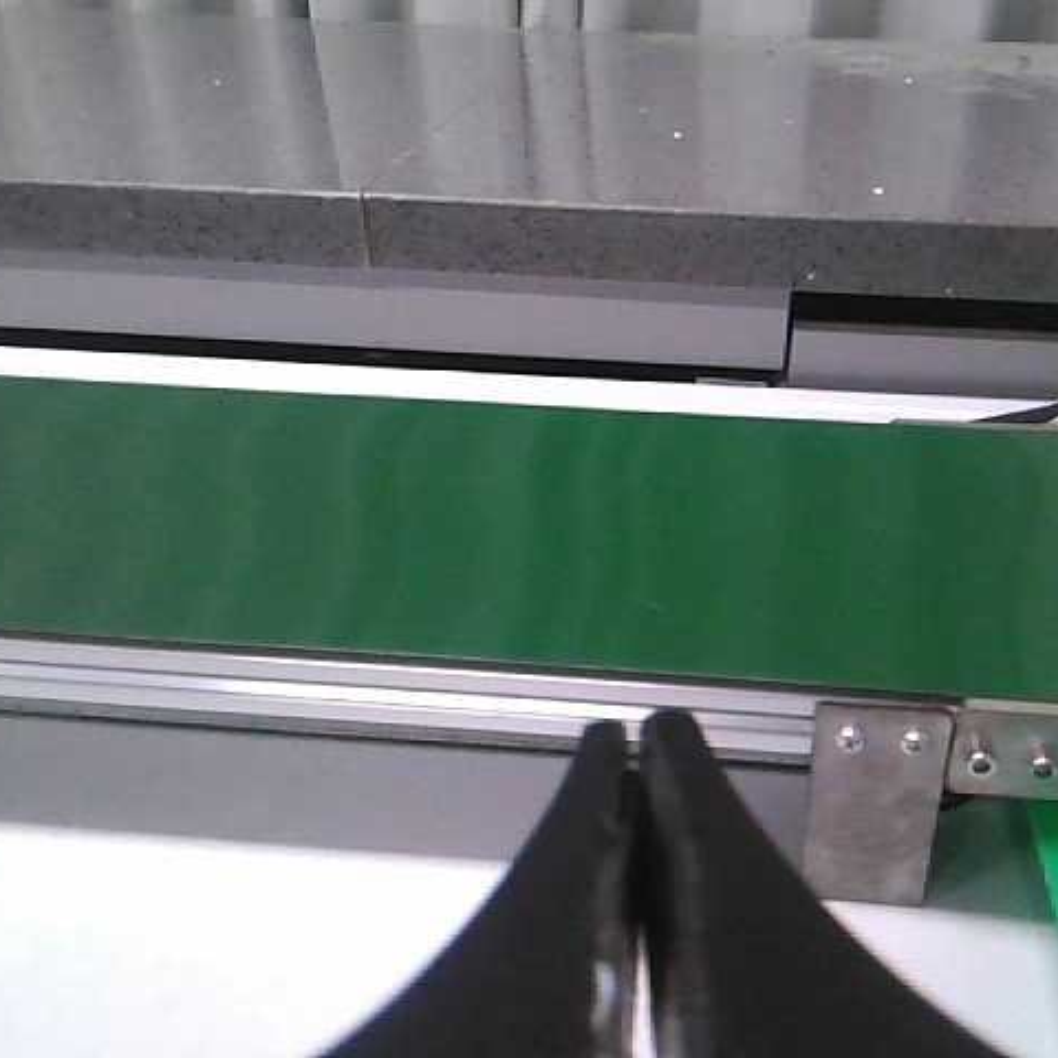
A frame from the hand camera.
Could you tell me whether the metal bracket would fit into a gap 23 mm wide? no
